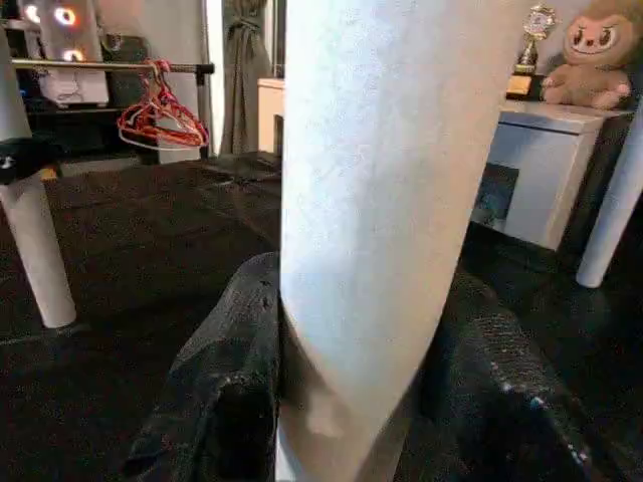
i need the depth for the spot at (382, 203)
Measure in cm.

6.4 centimeters

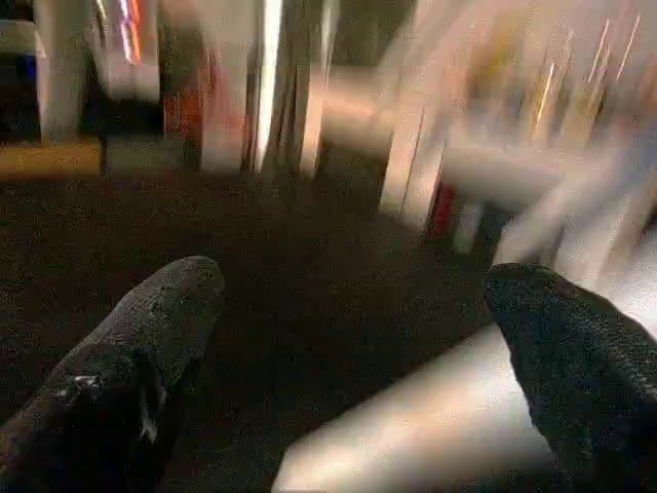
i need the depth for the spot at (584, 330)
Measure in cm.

7.2 centimeters

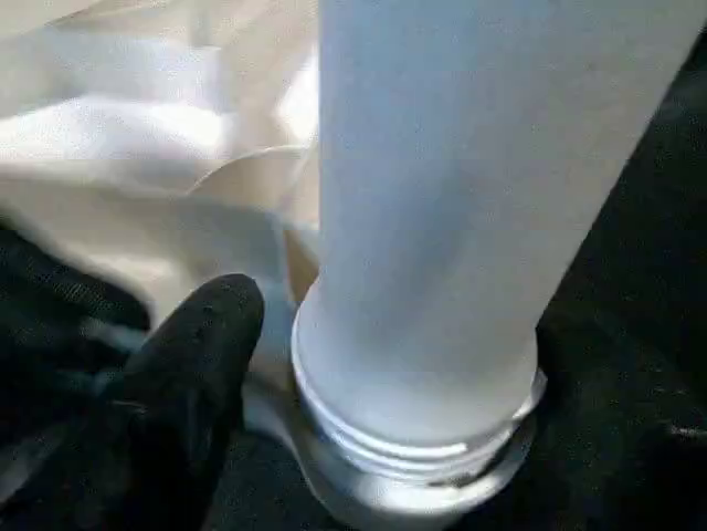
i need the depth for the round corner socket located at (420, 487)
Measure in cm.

8.0 centimeters

